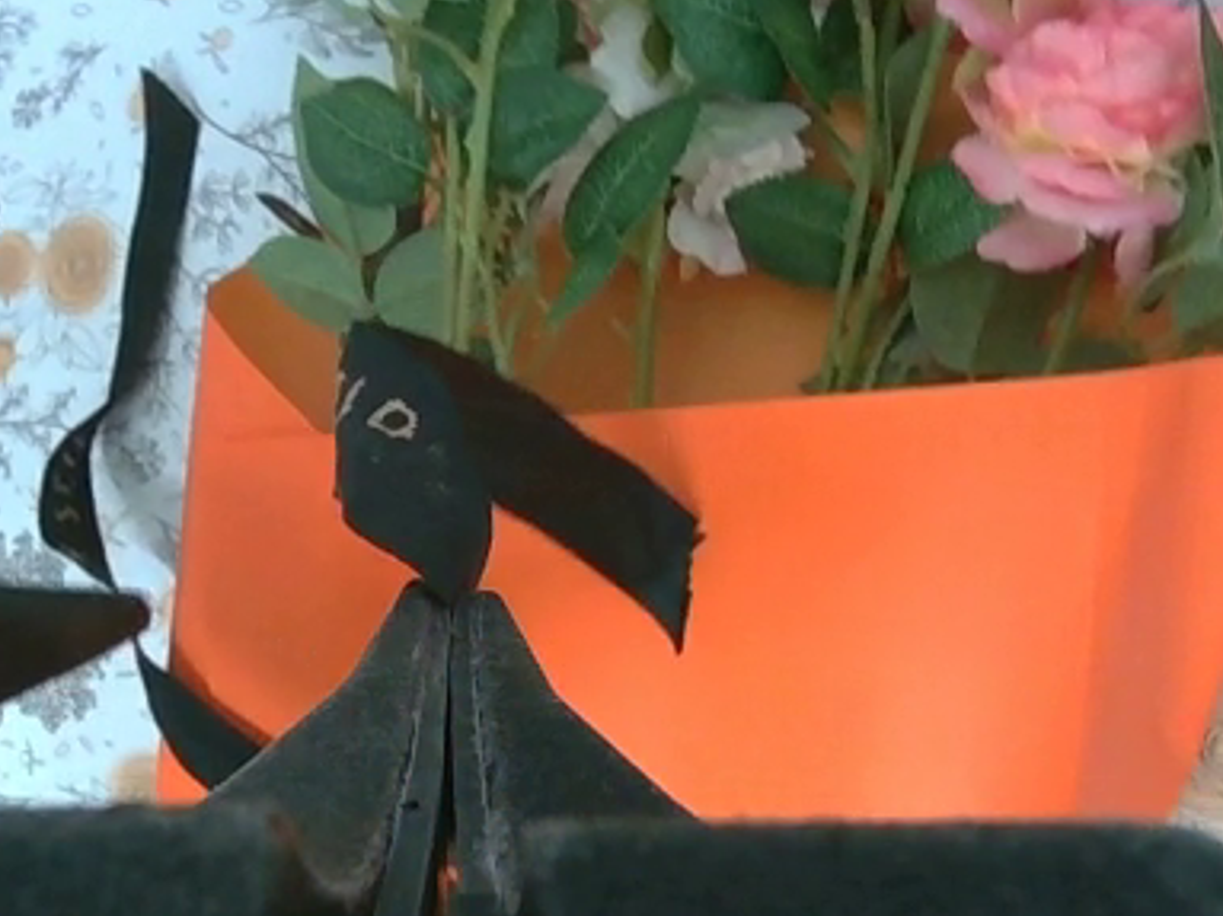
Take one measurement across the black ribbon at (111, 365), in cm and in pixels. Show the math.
Actual span ≈ 18.0 cm
Edges: (72, 559), (168, 86)
Span in the image = sqrt((168 - 72)^2 + (559 - 86)^2) = 483 px
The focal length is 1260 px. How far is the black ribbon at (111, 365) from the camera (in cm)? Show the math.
Distance = focal length * actual span / span in the image = 1260 * 18.0 / 483 = 47.0 cm
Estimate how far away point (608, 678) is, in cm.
30.2
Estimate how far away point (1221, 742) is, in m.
0.29
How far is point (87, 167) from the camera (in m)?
0.49
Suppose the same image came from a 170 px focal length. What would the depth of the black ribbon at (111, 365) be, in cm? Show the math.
Distance = focal length * actual span / span in the image = 170 * 18.0 / 483 = 6.3 cm
